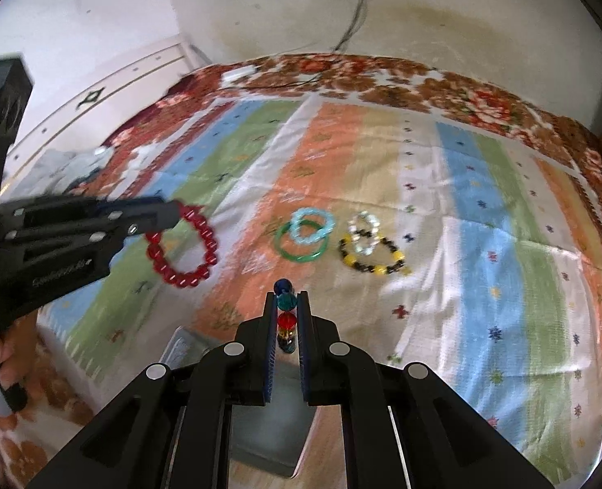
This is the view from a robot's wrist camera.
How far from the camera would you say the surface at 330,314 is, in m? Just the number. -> 0.274
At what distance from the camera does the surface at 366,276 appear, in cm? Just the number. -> 30.0
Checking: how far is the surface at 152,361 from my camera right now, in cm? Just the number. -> 23.5
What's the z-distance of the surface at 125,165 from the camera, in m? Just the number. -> 0.544
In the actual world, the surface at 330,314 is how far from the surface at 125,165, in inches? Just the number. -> 25.6
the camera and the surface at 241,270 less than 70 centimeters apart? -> yes
